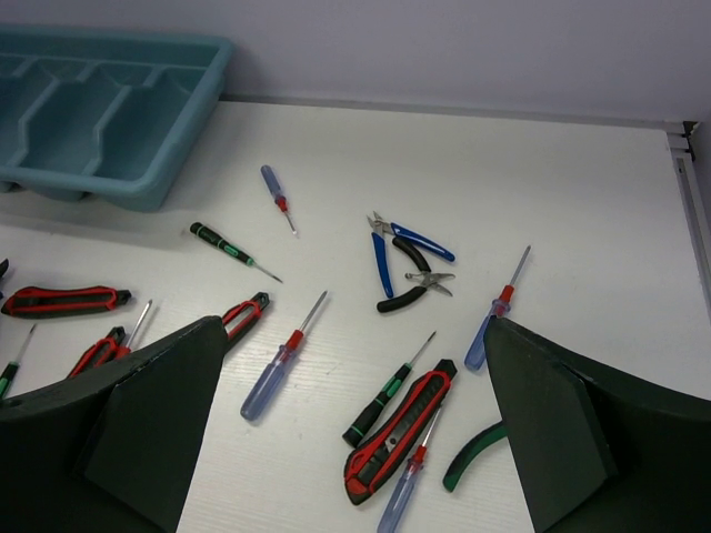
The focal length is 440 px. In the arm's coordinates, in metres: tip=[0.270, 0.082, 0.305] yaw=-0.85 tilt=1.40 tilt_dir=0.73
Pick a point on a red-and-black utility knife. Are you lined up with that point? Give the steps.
Red-and-black utility knife: pixel (373, 461)
Where the gripper would land if lowered straight down: (382, 452)
Gap right in the picture: about -0.008 m
Gap up in the picture: about -0.008 m
Picture right, in the arm's axes = (cos(yaw), sin(yaw)) = (cos(-0.85), sin(-0.85)) = (0.660, -0.751)
Picture up, in the arm's axes = (-sin(yaw), cos(yaw)) = (0.751, 0.660)
Move = gap right * picture right + gap up * picture up = -0.008 * (0.660, -0.751) + (-0.008) * (0.751, 0.660) = (-0.011, 0.001) m
Goal = tip + move = (0.270, 0.082) + (-0.011, 0.001) = (0.259, 0.083) m
Length of the move = sqrt((-0.011)^2 + 0.001^2) = 0.011 m
Lined up (within 0.02 m)? 0.011 < 0.02, so yes
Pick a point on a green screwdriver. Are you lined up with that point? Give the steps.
Green screwdriver: pixel (367, 419)
Where the gripper would land if lowered straight down: (382, 452)
Gap right in the picture: about -0.014 m
Gap up in the picture: about 0.030 m
Picture right, in the arm's axes = (cos(yaw), sin(yaw)) = (cos(-0.85), sin(-0.85)) = (0.660, -0.751)
Picture up, in the arm's axes = (-sin(yaw), cos(yaw)) = (0.751, 0.660)
Move = gap right * picture right + gap up * picture up = -0.014 * (0.660, -0.751) + 0.030 * (0.751, 0.660) = (0.013, 0.030) m
Goal = tip + move = (0.270, 0.082) + (0.013, 0.030) = (0.283, 0.112) m
Length of the move = sqrt(0.013^2 + 0.030^2) = 0.033 m
Lined up (within 0.02 m)? 0.033 >= 0.02, so no
